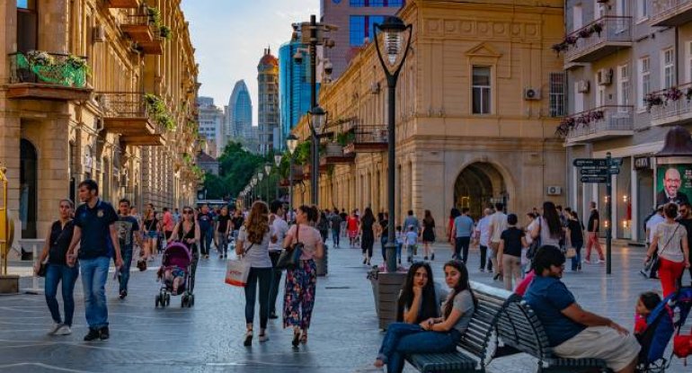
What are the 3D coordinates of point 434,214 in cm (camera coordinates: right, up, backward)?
(398, -125, -4528)

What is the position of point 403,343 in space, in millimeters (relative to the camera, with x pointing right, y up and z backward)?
(474, -1286, -8234)

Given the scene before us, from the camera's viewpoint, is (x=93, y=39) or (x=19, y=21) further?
(x=93, y=39)

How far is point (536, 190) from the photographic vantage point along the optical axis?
152 ft

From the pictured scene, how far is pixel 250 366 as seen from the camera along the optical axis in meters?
10.0

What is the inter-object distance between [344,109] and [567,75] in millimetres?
29357

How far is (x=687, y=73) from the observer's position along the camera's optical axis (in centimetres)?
3234

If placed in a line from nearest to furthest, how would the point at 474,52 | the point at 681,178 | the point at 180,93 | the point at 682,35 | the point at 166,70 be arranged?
the point at 681,178 < the point at 682,35 < the point at 474,52 < the point at 166,70 < the point at 180,93

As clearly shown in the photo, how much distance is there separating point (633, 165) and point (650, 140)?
5.95ft

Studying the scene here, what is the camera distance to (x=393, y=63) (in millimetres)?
13680

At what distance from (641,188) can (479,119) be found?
34.2ft

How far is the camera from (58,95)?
88.8 ft

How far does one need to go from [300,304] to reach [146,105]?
26389 mm

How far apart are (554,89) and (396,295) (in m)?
35.6

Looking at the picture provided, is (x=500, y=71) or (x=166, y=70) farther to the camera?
(x=166, y=70)

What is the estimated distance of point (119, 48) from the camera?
39688 millimetres

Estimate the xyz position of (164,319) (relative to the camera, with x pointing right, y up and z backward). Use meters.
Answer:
(-2.54, -1.86, -14.10)

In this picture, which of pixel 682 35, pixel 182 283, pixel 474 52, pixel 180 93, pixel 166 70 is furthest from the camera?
pixel 180 93

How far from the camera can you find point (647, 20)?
35.4 metres

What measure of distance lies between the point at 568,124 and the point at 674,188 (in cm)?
1455

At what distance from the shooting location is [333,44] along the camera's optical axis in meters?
30.9

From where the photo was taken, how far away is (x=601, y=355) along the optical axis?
782 cm

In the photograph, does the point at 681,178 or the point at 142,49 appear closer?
the point at 681,178
